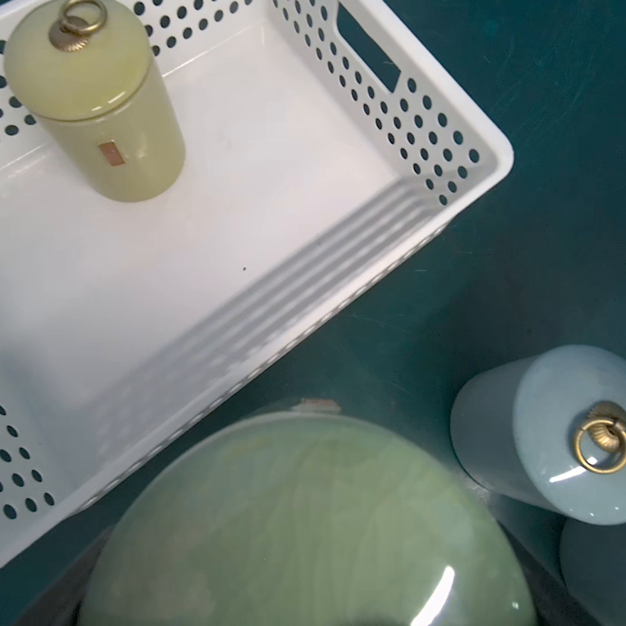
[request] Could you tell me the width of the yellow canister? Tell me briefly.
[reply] About 0.07 metres.
